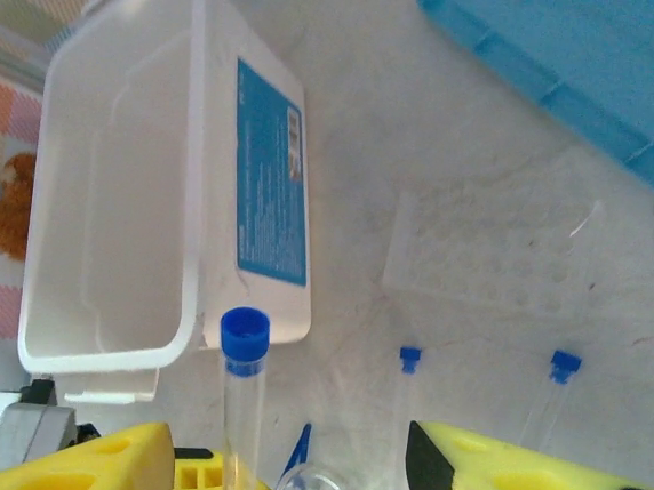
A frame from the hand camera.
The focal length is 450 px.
I need the width of the blue lid near 246,326. Measure in cm.
Answer: 1.4 centimeters
Compute the norm of the vector from the blue cap near 566,362 to the blue lid near 246,326. Measure in cm.
Answer: 24.9 centimeters
